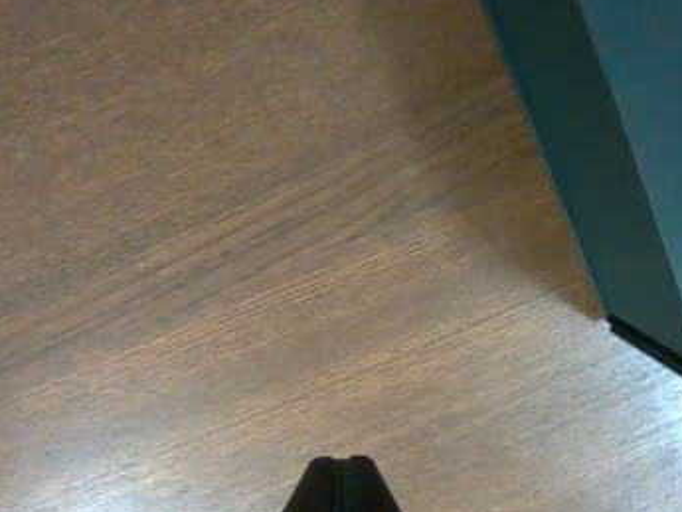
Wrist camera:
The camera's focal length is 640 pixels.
Can you estimate how far pixel (85, 433) is from pixel (277, 366) in mm? Just the number.
95
If you measured straight from pixel (196, 509) to pixel (208, 78) with a ruler, what would you get in mm? Just the number.
204
Tell me if pixel (200, 52) is nearer to the camera than 100 millimeters. Answer yes or no.
No.
ok so pixel (208, 78) and pixel (196, 509), which one is further away from the camera in this shot
pixel (196, 509)
Taking depth into account, what's the distance between pixel (522, 273) and pixel (435, 0) in mm? Just the number.
128
